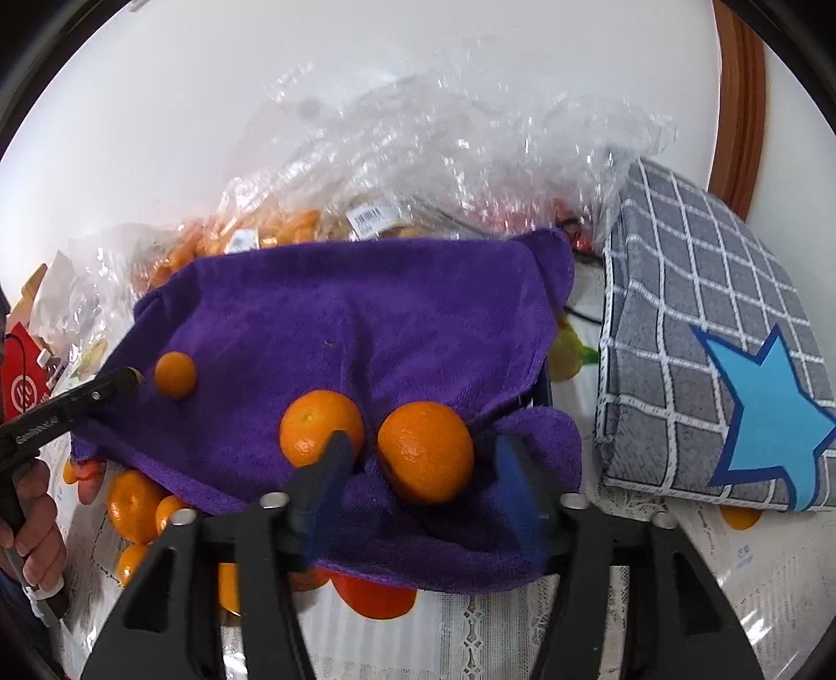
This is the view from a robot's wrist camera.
the purple terry towel seen at column 387, row 324 is the destination; in depth from the camera, the large orange seen at column 425, row 444 goes farther
Relative to the purple terry towel seen at column 387, row 324, the small orange seen at column 317, row 414 in camera depth is closer.
In this shot, the vertical image direction of the large orange seen at column 425, row 444 with respect to the purple terry towel seen at column 387, row 324 is down.
